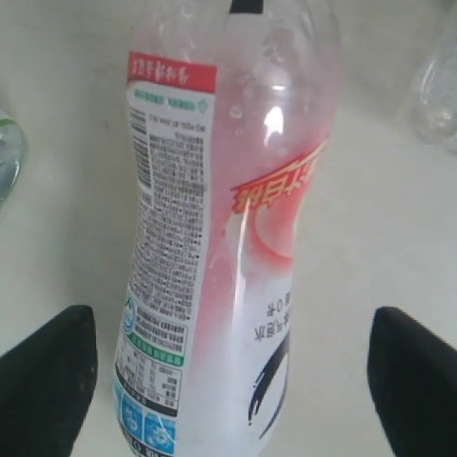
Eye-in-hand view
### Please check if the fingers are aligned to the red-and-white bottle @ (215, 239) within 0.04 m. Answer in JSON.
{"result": true}

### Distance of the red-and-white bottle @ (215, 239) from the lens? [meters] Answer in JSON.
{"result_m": 0.137}

